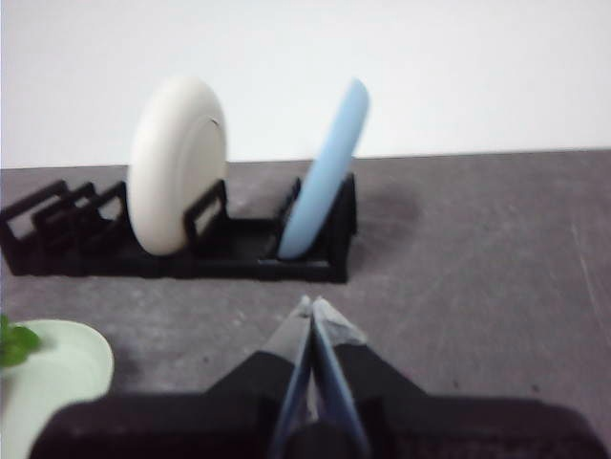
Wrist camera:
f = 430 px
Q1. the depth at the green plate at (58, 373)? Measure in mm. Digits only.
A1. 359

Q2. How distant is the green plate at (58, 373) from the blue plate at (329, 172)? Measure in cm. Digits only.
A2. 28.1

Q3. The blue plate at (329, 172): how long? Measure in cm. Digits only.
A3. 17.6

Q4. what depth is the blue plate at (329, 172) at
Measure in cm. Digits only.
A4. 35.9

